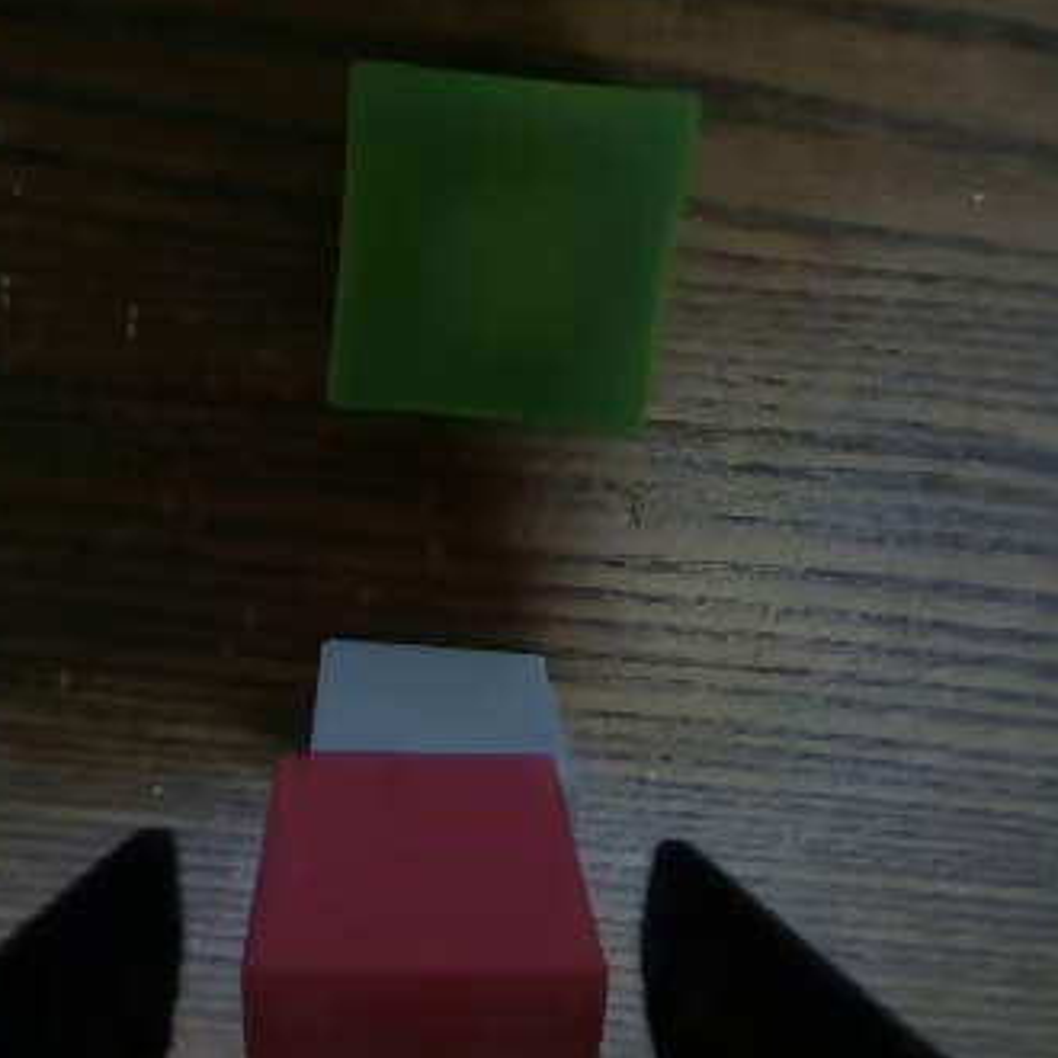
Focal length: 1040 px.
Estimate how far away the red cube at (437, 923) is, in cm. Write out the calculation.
Real size ≈ 2.5 cm
Opposite edges: (251, 923), (594, 923)
Size in pixels = 594 - 251 = 343 px
Distance = focal length · real size / size in pixels = 1040 · 2.5 / 343 = 7.6 cm
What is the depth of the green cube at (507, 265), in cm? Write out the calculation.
Real size ≈ 2.5 cm
Opposite edges: (492, 417), (527, 83)
Size in pixels = √((527 - 492)² + (417 - 83)²) = 336 px
Distance = focal length · real size / size in pixels = 1040 · 2.5 / 336 = 7.7 cm
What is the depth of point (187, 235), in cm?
10.4
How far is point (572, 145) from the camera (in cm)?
7.6
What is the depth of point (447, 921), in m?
0.07
